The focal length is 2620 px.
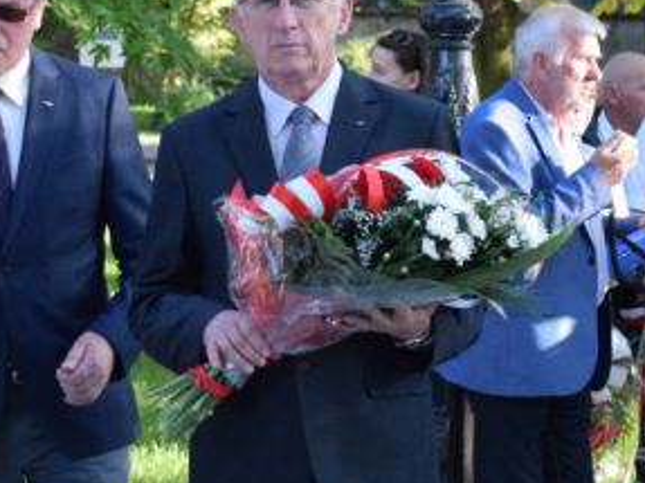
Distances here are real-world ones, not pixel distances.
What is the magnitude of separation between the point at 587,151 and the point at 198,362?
12.5 feet

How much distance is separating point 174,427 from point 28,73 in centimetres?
135

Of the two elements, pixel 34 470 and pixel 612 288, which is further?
pixel 612 288

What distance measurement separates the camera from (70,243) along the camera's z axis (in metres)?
6.79

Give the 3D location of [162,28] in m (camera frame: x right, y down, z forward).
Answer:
(-1.18, -1.58, 19.32)

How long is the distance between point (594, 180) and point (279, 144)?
9.76 ft

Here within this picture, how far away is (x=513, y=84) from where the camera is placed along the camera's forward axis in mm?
9201

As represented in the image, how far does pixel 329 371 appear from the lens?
231 inches

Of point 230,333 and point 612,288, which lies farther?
point 612,288

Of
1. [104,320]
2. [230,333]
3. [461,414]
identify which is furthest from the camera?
[461,414]

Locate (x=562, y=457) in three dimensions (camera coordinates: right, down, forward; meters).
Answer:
(0.84, 0.76, 9.21)

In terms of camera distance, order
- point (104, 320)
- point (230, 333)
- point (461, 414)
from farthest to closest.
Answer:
point (461, 414), point (104, 320), point (230, 333)

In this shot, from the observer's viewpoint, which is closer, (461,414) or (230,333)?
(230,333)

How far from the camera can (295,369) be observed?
19.2 feet

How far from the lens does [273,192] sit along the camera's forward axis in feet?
18.5

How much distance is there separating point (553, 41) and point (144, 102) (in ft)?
43.1

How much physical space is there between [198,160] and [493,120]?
3.14m

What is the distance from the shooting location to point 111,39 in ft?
63.1

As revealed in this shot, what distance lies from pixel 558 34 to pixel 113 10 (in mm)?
10407

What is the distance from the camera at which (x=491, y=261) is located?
5748 millimetres

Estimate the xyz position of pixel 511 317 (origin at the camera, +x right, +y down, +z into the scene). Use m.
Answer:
(0.64, 0.26, 8.95)

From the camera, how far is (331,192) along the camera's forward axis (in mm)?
5675

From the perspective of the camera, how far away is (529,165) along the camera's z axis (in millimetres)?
8980
